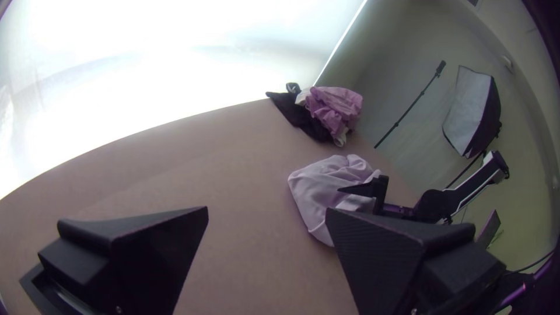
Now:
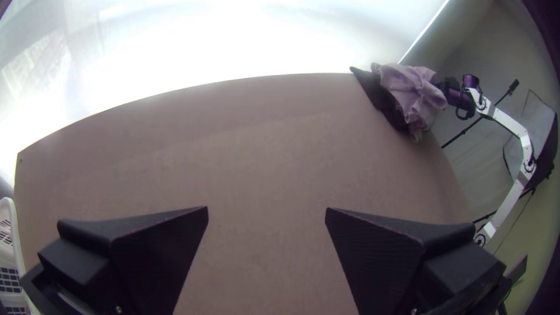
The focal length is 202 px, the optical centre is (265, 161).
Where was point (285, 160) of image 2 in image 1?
[209, 192]
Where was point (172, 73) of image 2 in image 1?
[104, 126]
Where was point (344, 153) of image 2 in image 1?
[265, 174]
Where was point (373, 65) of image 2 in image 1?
[288, 85]
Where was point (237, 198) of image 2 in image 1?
hidden
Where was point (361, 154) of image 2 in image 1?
[283, 172]
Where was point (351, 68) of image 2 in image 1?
[267, 93]
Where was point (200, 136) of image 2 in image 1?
[133, 183]
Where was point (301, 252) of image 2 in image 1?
[241, 270]
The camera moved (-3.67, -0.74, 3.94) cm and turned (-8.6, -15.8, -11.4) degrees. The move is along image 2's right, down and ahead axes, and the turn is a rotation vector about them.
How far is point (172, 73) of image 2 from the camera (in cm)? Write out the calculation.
Same point in image 1: (104, 126)
Lens distortion: too large to triangulate
Depth ≈ 41.6 cm
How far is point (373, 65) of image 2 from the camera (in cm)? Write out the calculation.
Same point in image 1: (288, 85)
Lens distortion: too large to triangulate
Depth ≈ 55.8 cm
